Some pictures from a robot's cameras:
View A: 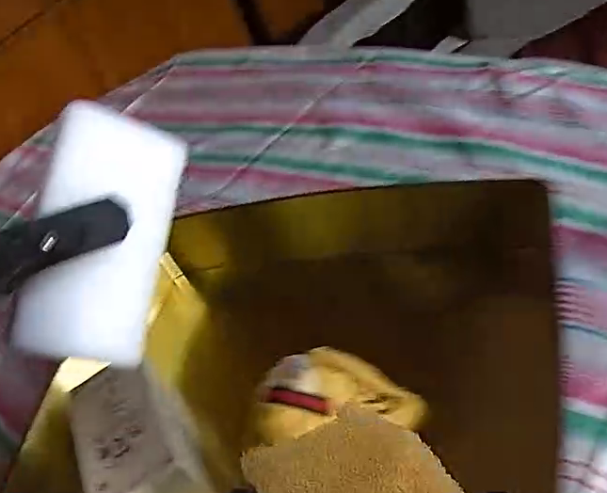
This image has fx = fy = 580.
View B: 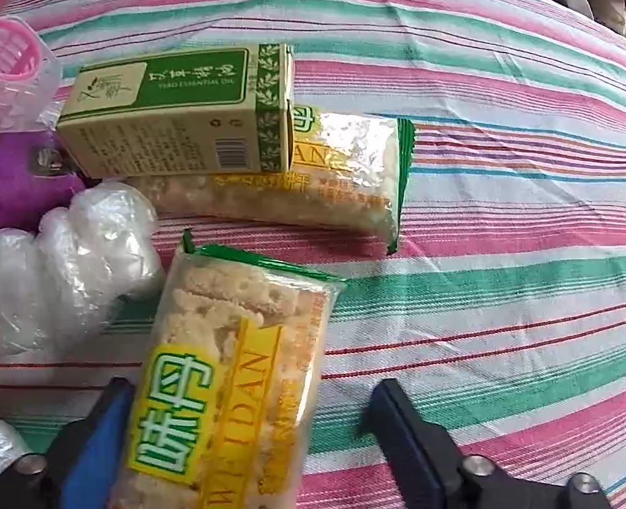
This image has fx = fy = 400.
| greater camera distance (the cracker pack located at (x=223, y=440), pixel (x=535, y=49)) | pixel (x=535, y=49) |
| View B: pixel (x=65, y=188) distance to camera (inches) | 4.4 |
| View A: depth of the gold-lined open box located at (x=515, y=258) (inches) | 12.5 |
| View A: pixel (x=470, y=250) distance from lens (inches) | 13.0 |
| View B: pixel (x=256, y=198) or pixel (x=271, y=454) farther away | pixel (x=256, y=198) |
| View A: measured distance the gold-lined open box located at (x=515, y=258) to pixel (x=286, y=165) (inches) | 9.1 |
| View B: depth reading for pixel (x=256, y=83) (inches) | 4.1 |
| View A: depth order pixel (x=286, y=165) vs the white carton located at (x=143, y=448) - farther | pixel (x=286, y=165) |
